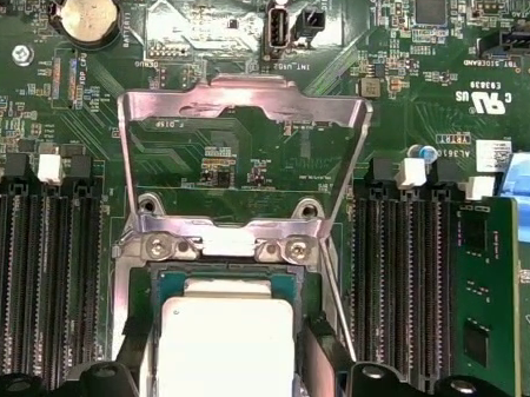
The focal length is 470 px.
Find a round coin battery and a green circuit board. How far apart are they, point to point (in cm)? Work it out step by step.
Round coin battery: pixel (88, 13), depth ≈ 16.2 cm
Green circuit board: pixel (216, 149), depth ≈ 16.4 cm
Offset across the image ≈ 6.4 cm
Depth offset = 16.4 - 16.2 = 0.2 cm
Total distance = √(offset across the image² + depth offset²) = √(6.4² + 0.2²) = 6.4 cm
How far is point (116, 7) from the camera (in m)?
0.162
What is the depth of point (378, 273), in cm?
15.7
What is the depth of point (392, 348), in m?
0.156
